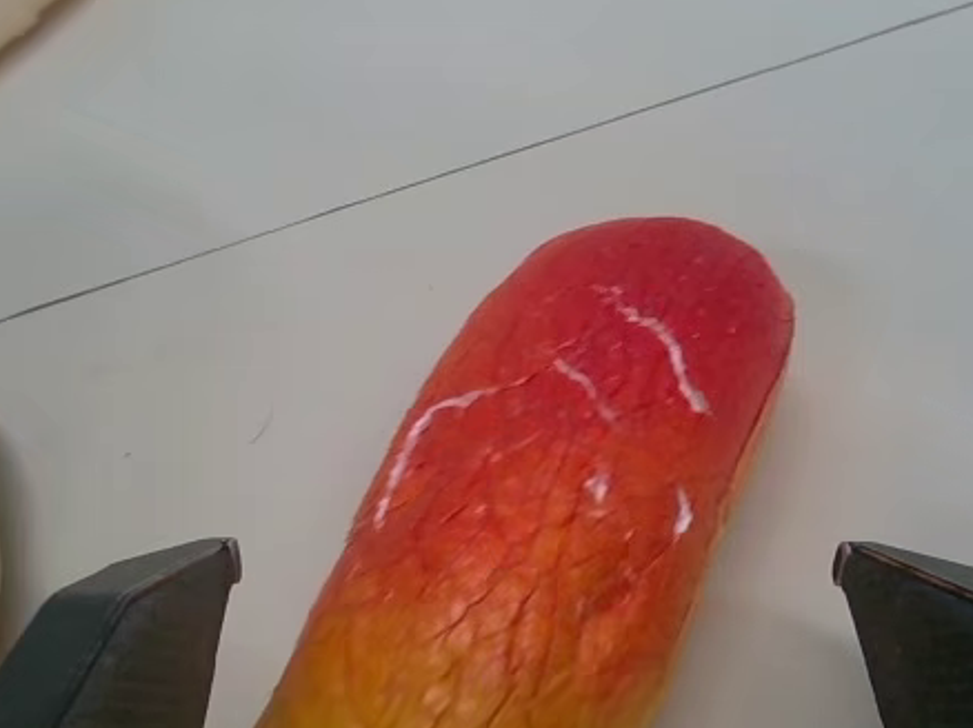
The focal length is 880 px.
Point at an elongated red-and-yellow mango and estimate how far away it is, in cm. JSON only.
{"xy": [498, 611], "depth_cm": 9.5}
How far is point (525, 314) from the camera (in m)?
0.12
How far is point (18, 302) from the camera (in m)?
0.25
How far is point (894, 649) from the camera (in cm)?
8.9
